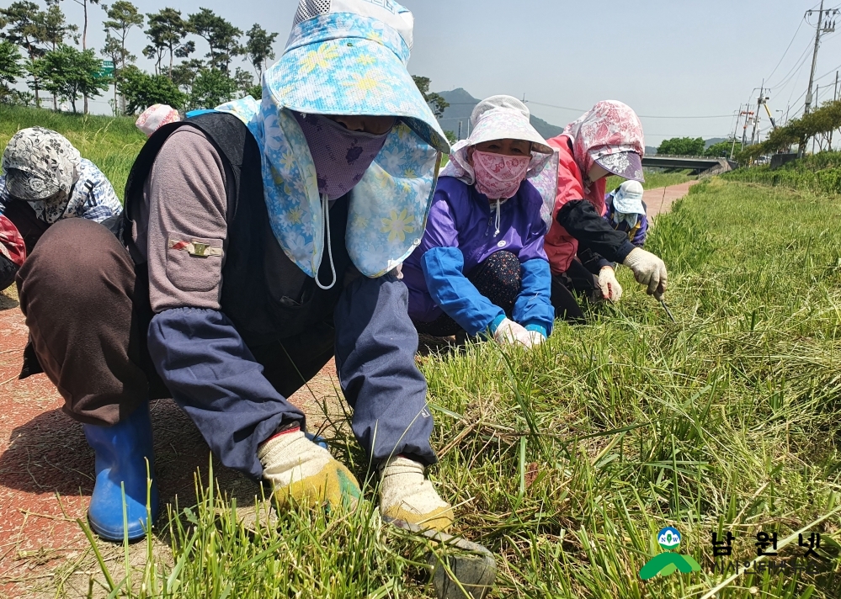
Q: Next: the blue rubber boot near (121, 469) or the white wide-brim hat near (504, 123), which is closer to the camera? Return JSON.
A: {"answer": "blue rubber boot"}
Q: does the face mask near (338, 152) sit closer to the lens than the pink floral face mask near (499, 173) does
Return JSON.
A: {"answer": true}
Q: Tell me which of the floral sun hat near (508, 127) and pixel (120, 323) sits nearer to the lens. Return JSON.
A: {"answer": "pixel (120, 323)"}
Q: From where this photo was taken, how far away is pixel (324, 78) in m? Return JSON.
A: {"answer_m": 1.40}
Q: is pixel (396, 424) further away than 0.96m from cam
Return JSON.
A: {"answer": true}
Q: the depth at pixel (566, 479) in m? Return JSON.
A: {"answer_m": 1.41}
Q: Tell me how far it is between the pink floral face mask near (499, 173) and the blue rubber boot near (121, 469). [m] Return JSON.
A: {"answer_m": 1.28}
